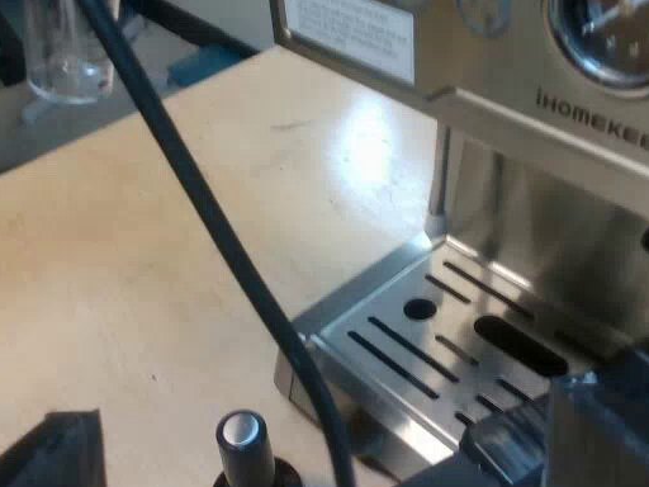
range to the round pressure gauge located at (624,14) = 19.6 cm
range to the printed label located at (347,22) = 27.6 cm
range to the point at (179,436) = 44.8 cm
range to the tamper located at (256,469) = 37.4 cm
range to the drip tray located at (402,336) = 42.2 cm
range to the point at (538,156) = 24.0 cm
